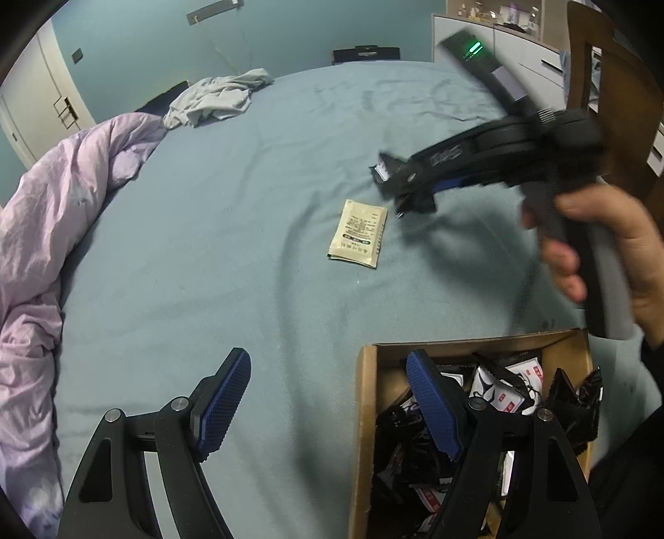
Estimate the distance that separates the surface at (422,363) and the surface at (306,183). Round it.
27 cm
Between the surface at (355,303) and the surface at (306,183), which is further from where the shot was taken?
the surface at (306,183)
By what amount is the surface at (477,214) deeper than the surface at (422,363)? Round it.
16 cm
Give me the range from the camera to the surface at (417,130). Round it.
35 cm
